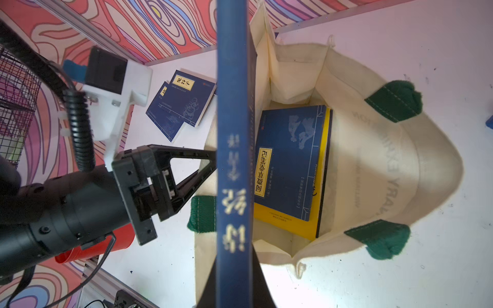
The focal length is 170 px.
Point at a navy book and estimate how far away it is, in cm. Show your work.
Pixel: (291, 127)
Endpoints: (277, 210), (294, 107)
Apparent size = √((294 − 277)² + (210 − 107)²) = 104 px
Physical size ≈ 18.4 cm
Distance from the camera = focal length × physical size ÷ apparent size = 170 × 18.4 ÷ 104 = 30.1 cm
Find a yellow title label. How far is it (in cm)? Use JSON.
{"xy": [262, 183], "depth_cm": 33.5}
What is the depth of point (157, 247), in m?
0.487
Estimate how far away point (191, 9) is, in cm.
47.2
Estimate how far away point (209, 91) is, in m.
0.506
